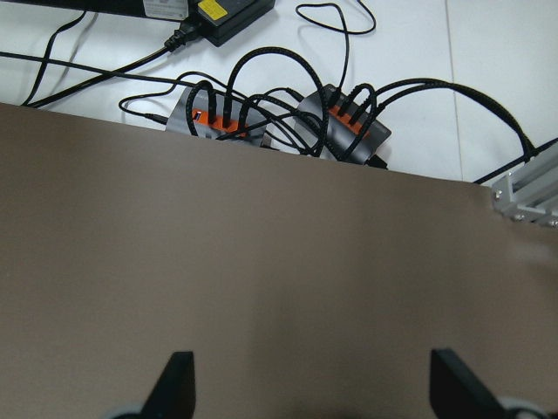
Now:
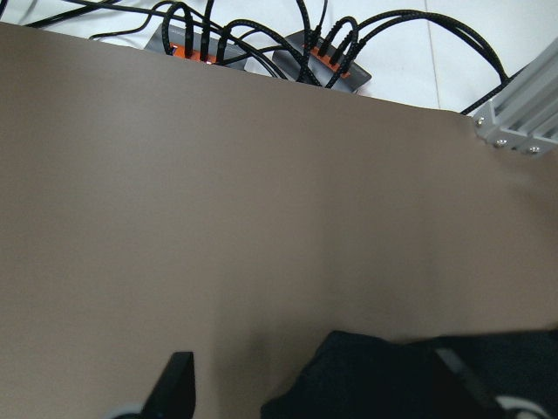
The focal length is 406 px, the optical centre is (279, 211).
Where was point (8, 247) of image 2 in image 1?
[44, 337]
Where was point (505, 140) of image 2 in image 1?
[522, 216]
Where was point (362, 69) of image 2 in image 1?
[381, 125]
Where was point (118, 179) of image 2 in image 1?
[143, 266]
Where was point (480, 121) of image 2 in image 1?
[498, 195]
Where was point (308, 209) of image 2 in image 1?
[321, 292]
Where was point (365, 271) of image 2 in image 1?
[375, 357]
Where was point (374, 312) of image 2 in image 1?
[382, 402]
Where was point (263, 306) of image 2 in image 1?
[276, 396]
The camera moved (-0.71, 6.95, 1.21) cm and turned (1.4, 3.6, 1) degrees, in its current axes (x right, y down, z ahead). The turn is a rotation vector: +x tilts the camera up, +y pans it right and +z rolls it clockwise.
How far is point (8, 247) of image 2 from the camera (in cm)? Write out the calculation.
Same point in image 1: (44, 337)
Lens distortion: small
Corrected for the turn = (44, 337) rotated by (-1.4, -3.6, -1) degrees = (9, 358)
Parallax in y = 358 - 247 = 111 px
Pixels from centre = 358 - 211 = 147 px
Depth = (focal length · move down - pixels from centre · move ahead) / parallax = (406 · 6.95 - 147 · 1.21) / 111 = (2821.7 - 177.87) / 111 = 2643.83 / 111 = 23.8 cm
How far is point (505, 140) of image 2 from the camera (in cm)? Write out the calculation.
Same point in image 1: (522, 216)
Lens distortion: small
Corrected for the turn = (522, 216) rotated by (-1.4, -3.6, -1) degrees = (489, 222)
Parallax in y = 222 - 140 = 82 px
Pixels from centre = 222 - 211 = 11 px
Depth = (focal length · move down - pixels from centre · move ahead) / parallax = (406 · 6.95 - 11 · 1.21) / 82 = (2821.7 - 13.31) / 82 = 2808.39 / 82 = 34.2 cm
